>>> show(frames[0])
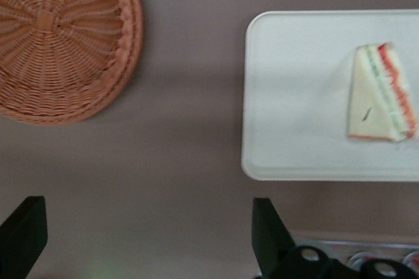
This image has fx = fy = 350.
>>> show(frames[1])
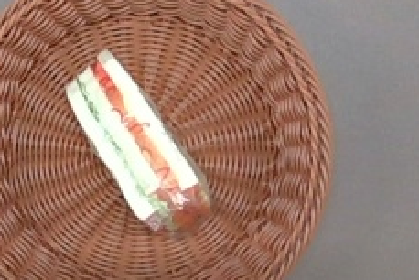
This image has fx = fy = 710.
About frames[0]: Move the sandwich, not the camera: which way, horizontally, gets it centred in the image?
Left.
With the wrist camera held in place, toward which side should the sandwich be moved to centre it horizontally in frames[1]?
Right.
